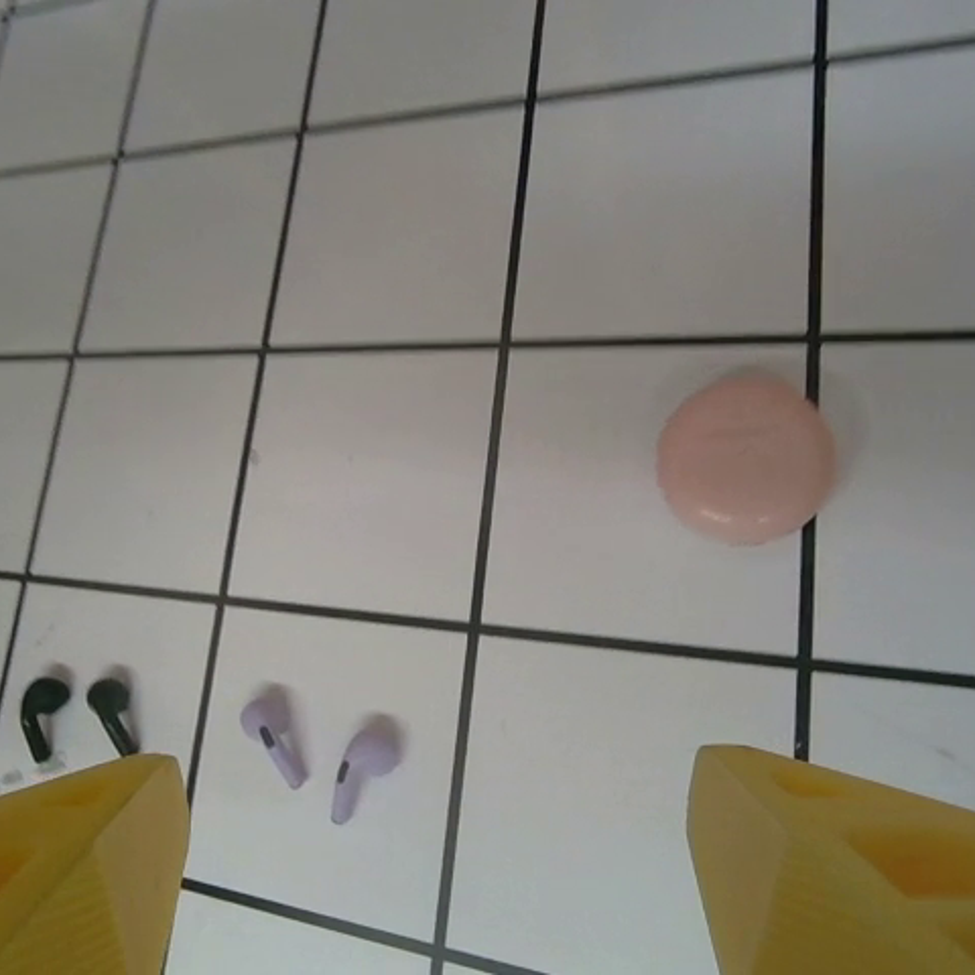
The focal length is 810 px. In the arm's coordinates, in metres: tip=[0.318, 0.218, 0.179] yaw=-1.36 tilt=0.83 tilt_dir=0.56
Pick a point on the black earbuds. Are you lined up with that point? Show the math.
Black earbuds: at (110, 705)
Going straight down, the gripper lands at: (626, 760)
Gap right in the picture ≈ -0.186 m
Gap up in the picture ≈ 0.020 m
Picture right, in the arm's axes = (cos(yaw), sin(yaw)) = (cos(-1.36), sin(-1.36)) = (0.209, -0.978)
Picture up, in the arm's axes = (-sin(yaw), cos(yaw)) = (0.978, 0.209)
Move = gap right × picture right + gap up × picture up = -0.186 × (0.209, -0.978) + 0.020 × (0.978, 0.209) = (-0.019, 0.186) m
Target = tip + move = (0.318, 0.218) + (-0.019, 0.186) = (0.299, 0.404) m
Distance to move = √((-0.019)² + 0.186²) = 0.187 m
Lined up (within 0.02 m)? 0.187 ≥ 0.02, so no
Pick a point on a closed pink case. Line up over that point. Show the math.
Closed pink case: at (746, 453)
Going straight down, the gripper lands at: (626, 760)
Gap right in the picture ≈ 0.044 m
Gap up in the picture ≈ 0.084 m
Picture right, in the arm's axes = (cos(yaw), sin(yaw)) = (cos(-1.36), sin(-1.36)) = (0.209, -0.978)
Picture up, in the arm's axes = (-sin(yaw), cos(yaw)) = (0.978, 0.209)
Move = gap right × picture right + gap up × picture up = 0.044 × (0.209, -0.978) + 0.084 × (0.978, 0.209) = (0.091, -0.025) m
Target = tip + move = (0.318, 0.218) + (0.091, -0.025) = (0.409, 0.193) m
Distance to move = √(0.091² + (-0.025)²) = 0.094 m
Lined up already (within 0.02 m)? 0.094 ≥ 0.02, so no
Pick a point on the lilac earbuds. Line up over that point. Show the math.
Lilac earbuds: at (275, 740)
Going straight down, the gripper lands at: (626, 760)
Gap right in the picture ≈ -0.114 m
Gap up in the picture ≈ 0.007 m
Picture right, in the arm's axes = (cos(yaw), sin(yaw)) = (cos(-1.36), sin(-1.36)) = (0.209, -0.978)
Picture up, in the arm's axes = (-sin(yaw), cos(yaw)) = (0.978, 0.209)
Move = gap right × picture right + gap up × picture up = -0.114 × (0.209, -0.978) + 0.007 × (0.978, 0.209) = (-0.017, 0.113) m
Target = tip + move = (0.318, 0.218) + (-0.017, 0.113) = (0.301, 0.331) m
Distance to move = √((-0.017)² + 0.113²) = 0.114 m
Lined up already (within 0.02 m)? 0.114 ≥ 0.02, so no
